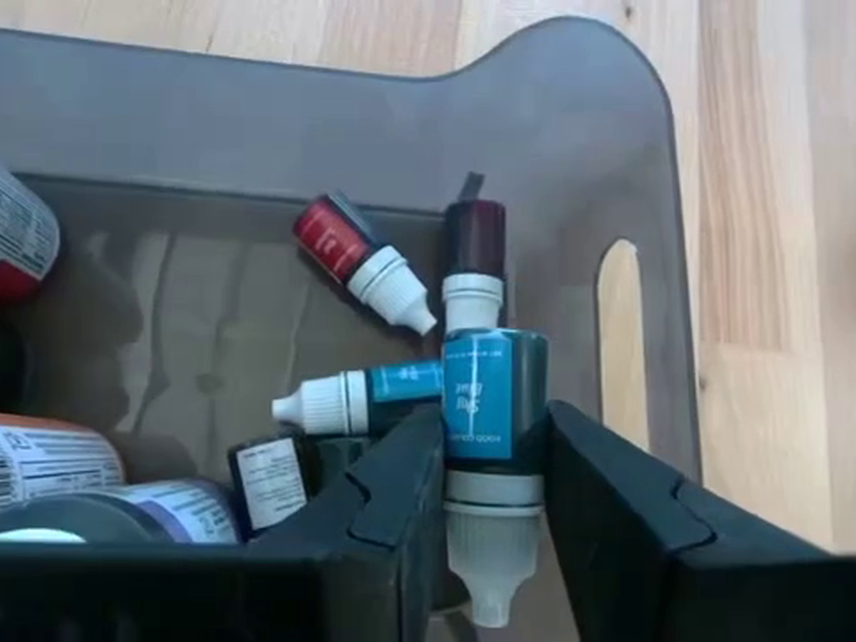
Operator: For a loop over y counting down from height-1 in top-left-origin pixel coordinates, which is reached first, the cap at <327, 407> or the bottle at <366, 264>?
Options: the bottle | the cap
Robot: the cap
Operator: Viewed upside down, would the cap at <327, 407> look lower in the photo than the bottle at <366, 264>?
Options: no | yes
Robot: no
